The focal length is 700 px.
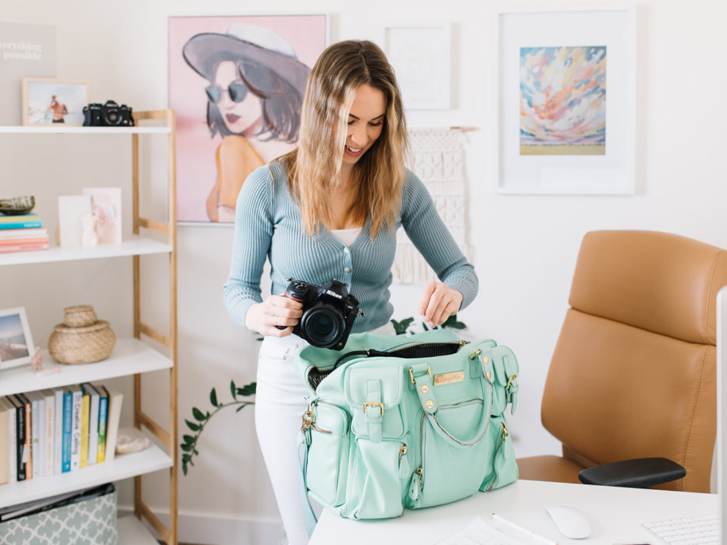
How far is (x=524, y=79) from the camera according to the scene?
223 centimetres

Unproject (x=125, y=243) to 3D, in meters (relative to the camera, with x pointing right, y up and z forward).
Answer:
(-0.77, 0.09, 2.25)

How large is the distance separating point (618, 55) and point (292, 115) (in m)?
1.06

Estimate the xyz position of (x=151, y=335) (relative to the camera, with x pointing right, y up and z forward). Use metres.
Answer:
(-0.72, -0.22, 2.39)

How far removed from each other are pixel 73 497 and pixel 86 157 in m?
1.13

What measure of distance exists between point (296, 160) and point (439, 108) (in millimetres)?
909

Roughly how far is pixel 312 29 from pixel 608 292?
1.28m

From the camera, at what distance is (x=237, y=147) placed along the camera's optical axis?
238 centimetres

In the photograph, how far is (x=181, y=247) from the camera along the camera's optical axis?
8.12 ft

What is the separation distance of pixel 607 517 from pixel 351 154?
33.5 inches

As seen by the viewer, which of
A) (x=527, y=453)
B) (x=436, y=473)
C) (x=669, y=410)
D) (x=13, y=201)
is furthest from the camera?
(x=527, y=453)

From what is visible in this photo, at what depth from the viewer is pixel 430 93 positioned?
2284mm

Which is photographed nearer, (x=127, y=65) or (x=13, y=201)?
(x=13, y=201)

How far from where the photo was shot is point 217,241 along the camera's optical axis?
8.04 feet

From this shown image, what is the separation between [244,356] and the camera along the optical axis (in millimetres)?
2504

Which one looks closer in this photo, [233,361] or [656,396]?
[656,396]

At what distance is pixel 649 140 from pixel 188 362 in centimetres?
173

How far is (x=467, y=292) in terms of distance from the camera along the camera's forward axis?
1.56m

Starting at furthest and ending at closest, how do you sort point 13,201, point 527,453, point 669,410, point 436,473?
point 527,453 → point 13,201 → point 669,410 → point 436,473

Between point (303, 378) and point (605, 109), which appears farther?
point (605, 109)

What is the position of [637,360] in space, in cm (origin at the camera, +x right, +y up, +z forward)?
(66, -21, 168)

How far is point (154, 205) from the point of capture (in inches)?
97.8

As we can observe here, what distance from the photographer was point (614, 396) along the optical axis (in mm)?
1728
